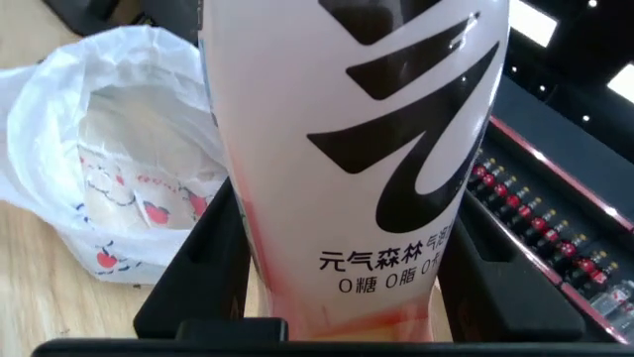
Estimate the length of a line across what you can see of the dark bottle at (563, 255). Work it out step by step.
Actual span ~ 19.9 cm
Opposite edges: (554, 270), (576, 236)
Span in pixels = sqrt((576 - 554)**2 + (270 - 236)**2) = 40 px
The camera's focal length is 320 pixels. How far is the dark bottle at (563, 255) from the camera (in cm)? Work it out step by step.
Depth = focal length * actual span / span in pixels = 320 * 19.9 / 40 = 159.2 cm
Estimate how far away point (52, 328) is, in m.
0.21
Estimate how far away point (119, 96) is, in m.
0.42
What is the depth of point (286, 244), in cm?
7.2
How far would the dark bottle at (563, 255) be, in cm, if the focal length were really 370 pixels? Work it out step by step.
Depth = focal length * actual span / span in pixels = 370 * 19.9 / 40 = 184.1 cm
